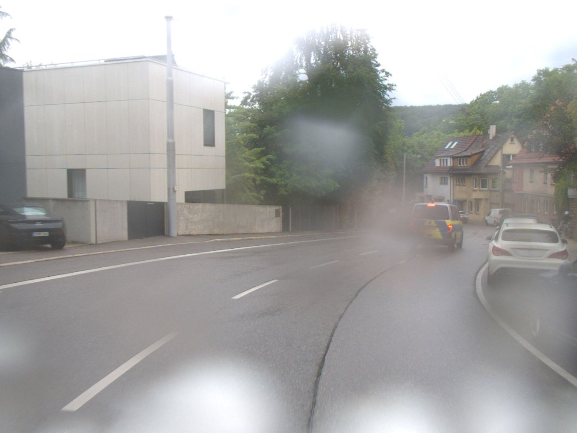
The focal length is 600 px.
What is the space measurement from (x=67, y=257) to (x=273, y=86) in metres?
27.5

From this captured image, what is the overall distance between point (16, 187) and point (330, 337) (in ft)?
56.4

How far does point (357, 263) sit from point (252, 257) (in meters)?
3.30

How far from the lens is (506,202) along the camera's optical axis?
71.6 meters

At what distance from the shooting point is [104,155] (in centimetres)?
2709

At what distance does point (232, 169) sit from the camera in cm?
3603

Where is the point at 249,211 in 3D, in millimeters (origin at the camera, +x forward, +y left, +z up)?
(31625, 2076, 234)

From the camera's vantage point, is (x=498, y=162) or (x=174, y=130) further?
(x=498, y=162)

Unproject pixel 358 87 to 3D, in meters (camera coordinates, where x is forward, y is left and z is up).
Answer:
(40.34, -4.70, 8.17)

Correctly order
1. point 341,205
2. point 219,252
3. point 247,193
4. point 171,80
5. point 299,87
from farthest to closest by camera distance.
point 341,205
point 299,87
point 247,193
point 171,80
point 219,252

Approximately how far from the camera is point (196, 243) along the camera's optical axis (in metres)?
23.1

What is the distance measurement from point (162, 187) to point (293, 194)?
1204 centimetres

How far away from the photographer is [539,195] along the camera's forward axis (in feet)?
202

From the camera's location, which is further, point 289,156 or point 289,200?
point 289,156

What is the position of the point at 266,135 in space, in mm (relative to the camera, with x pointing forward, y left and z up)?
(38252, 1406, 4864)

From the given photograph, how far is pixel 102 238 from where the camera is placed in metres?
20.3

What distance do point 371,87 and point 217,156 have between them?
13.0 meters

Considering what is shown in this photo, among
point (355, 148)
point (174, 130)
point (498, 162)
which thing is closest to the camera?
point (174, 130)

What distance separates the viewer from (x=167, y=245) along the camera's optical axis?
70.0ft

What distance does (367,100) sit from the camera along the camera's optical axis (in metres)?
39.8

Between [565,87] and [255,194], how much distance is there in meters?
17.6

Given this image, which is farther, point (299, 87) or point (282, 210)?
point (299, 87)

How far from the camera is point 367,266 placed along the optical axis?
17.9 meters
